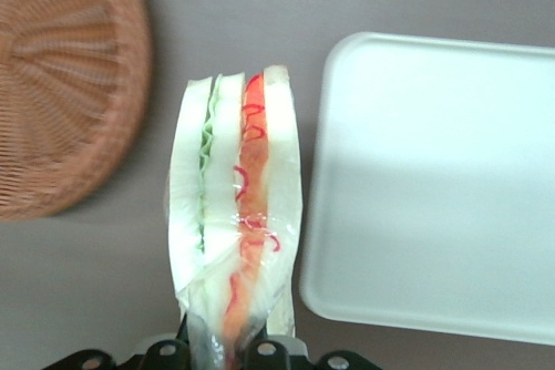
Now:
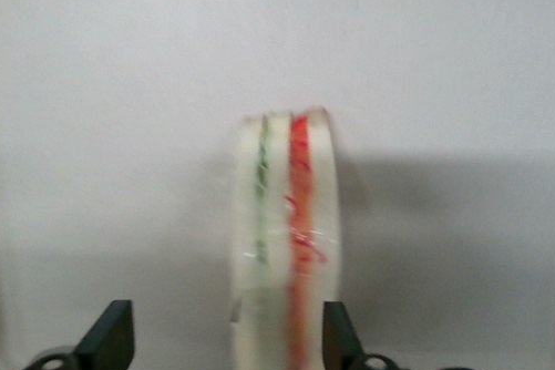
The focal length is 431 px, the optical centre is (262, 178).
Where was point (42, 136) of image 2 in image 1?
[387, 149]
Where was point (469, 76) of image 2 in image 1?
out of view
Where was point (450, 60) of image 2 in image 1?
out of view
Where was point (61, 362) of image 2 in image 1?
on the gripper
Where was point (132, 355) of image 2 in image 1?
on the gripper
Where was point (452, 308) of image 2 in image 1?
out of view
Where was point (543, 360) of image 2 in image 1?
out of view
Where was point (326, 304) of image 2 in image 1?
on the gripper
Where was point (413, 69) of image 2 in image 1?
out of view
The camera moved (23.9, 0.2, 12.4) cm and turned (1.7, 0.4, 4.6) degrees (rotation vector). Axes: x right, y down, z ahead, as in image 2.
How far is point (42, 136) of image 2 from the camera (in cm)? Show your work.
Match in image 1: (387, 149)
Lens distortion: small
With the camera's turn undone = (387, 149) rotated by (-1.7, -0.4, -4.6) degrees = (381, 152)
Disparity in x = 381 - 42 = 339 px
Pixels from centre = 381 - 262 = 119 px
Depth = (focal length · move right - pixels from centre · move ahead) / disparity = (431 · 23.9 - 119 · 12.4) / 339 = (10300.9 - 1475.6) / 339 = 8825.3 / 339 = 26.0 cm
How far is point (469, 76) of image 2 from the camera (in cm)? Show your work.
Match in image 1: out of view, so can't triangulate
Estimated depth ≈ 23.3 cm
